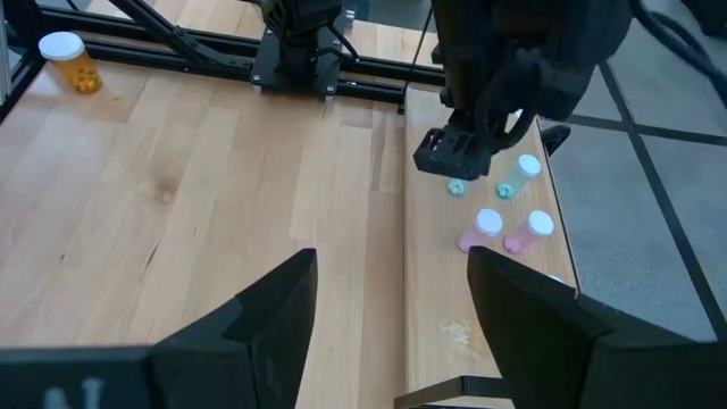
Q1. How far sideways must you move the gripper to be aligned with the pink bottle at 485,227? In cm, please. Return JSON. Positive means right.
A1. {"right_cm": 10.9}

Q2. If the end effector travels 40 cm straight along where it's pointed, does it stop short of the pink bottle at 485,227? Return JSON.
A2. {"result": false}

